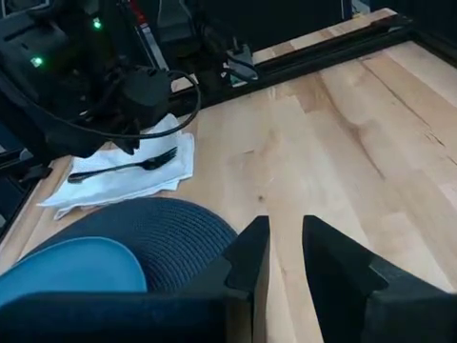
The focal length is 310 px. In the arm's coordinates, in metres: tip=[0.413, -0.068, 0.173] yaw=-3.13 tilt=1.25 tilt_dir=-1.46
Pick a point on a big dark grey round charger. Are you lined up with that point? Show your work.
Big dark grey round charger: pixel (163, 233)
Spot straight below the gripper: below the picture
Offset right in the picture ≈ -0.176 m
Offset up in the picture ≈ 0.166 m
Picture right, in the arm's axes = (cos(yaw), sin(yaw)) = (cos(-3.13), sin(-3.13)) = (-1.000, -0.012)
Picture up, in the arm's axes = (-sin(yaw), cos(yaw)) = (0.012, -1.000)
Move = offset right * picture right + offset up * picture up = -0.176 * (-1.000, -0.012) + 0.166 * (0.012, -1.000) = (0.178, -0.164) m
New position = tip + move = (0.413, -0.068) + (0.178, -0.164) = (0.591, -0.232) m
Length of the move = sqrt(0.178^2 + (-0.164)^2) = 0.242 m
Lined up (within 0.02 m)? 0.242 >= 0.02, so no
